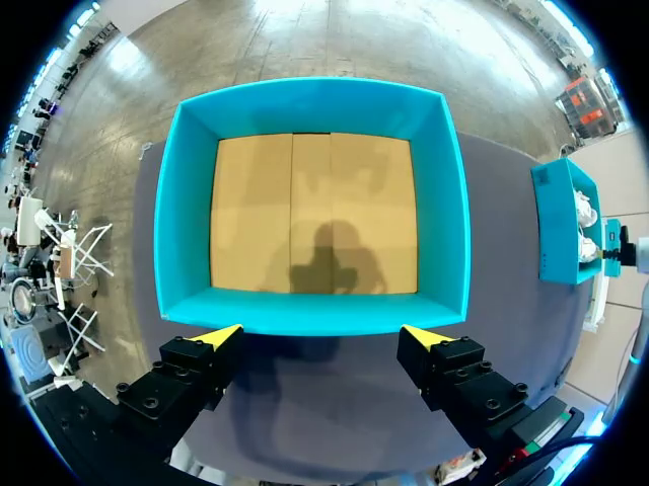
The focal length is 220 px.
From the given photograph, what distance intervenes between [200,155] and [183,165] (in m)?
0.054

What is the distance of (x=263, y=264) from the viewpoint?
338 millimetres

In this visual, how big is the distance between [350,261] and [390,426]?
1.315 feet

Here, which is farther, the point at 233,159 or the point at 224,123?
the point at 233,159

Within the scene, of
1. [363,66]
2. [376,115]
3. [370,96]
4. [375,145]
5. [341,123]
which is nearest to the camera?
[370,96]

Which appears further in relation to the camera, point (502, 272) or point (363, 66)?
point (363, 66)

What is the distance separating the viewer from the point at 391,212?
33.8 cm

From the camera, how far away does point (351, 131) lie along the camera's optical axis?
328 millimetres

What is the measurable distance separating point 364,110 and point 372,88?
2.11 inches

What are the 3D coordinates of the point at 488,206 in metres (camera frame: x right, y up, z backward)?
(0.344, 0.088, -0.344)

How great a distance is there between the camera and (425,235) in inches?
12.23

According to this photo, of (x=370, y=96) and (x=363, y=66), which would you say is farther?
(x=363, y=66)

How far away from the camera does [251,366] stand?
0.342 metres

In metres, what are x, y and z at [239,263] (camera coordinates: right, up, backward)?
(-0.138, -0.026, -0.338)

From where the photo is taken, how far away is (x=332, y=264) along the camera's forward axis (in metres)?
0.338

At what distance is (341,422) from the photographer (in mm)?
342

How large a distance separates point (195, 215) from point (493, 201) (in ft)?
1.861

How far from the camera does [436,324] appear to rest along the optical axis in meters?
0.204

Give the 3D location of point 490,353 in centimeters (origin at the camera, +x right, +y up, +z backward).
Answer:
(39.5, -25.1, -34.4)

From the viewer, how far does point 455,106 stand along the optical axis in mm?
1043

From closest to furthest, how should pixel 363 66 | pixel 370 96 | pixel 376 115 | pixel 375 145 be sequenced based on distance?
pixel 370 96
pixel 376 115
pixel 375 145
pixel 363 66

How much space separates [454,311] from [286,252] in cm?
25.9

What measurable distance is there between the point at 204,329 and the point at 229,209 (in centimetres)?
23.0
